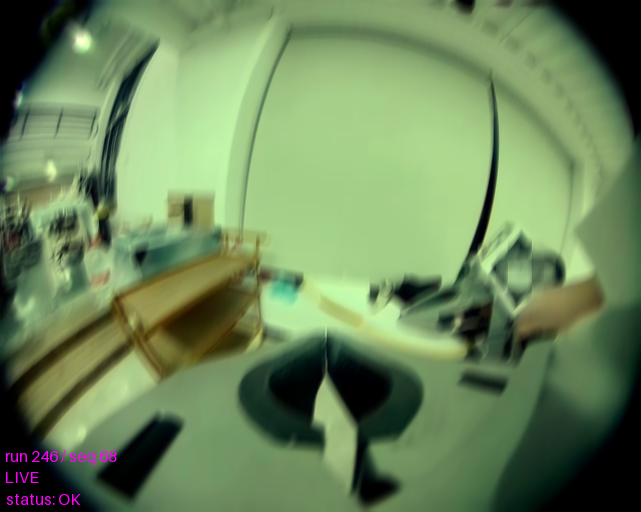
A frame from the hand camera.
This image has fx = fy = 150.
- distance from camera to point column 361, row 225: 0.936m
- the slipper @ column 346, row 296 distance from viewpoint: 0.248m
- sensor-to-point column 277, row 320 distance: 1.041m
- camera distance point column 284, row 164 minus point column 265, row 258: -0.207m
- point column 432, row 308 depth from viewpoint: 0.164m
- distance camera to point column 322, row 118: 0.762m
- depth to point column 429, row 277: 0.975m
